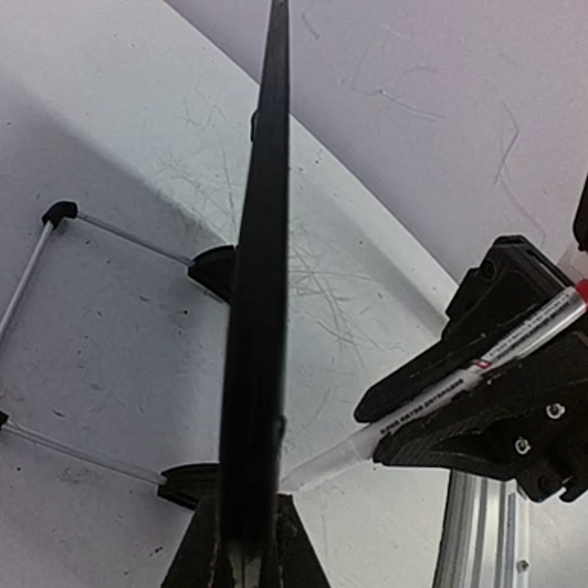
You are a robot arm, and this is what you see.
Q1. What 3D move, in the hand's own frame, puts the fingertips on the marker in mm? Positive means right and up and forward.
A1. (99, 0, 65)

